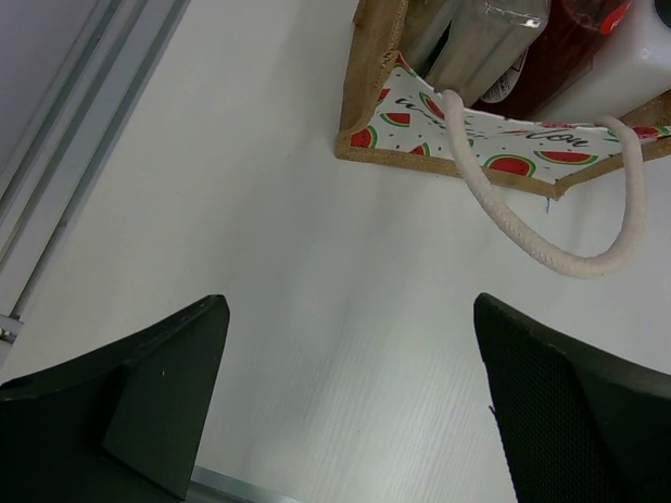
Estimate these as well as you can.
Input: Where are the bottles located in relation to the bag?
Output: The bottles are inside the bag.
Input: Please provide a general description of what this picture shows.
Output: Two dark gripper fingers are positioned above a pale surface, with a watermelon-patterned bag holding several containers near the upper right.
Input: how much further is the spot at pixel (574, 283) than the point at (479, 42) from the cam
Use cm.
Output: The spot at pixel (574, 283) sits deeper in the scene than the point at (479, 42), by 13 cm.
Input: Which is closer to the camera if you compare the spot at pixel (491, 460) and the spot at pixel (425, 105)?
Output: Of the spot at pixel (425, 105) and the spot at pixel (491, 460), the one nearer the lens is the spot at pixel (425, 105).
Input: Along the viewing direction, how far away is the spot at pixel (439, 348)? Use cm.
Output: The photo places the spot at pixel (439, 348) at a depth of 37 cm.
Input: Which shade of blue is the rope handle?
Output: The rope handle is not blue; it is off-white.
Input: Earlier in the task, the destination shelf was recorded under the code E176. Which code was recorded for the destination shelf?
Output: E176
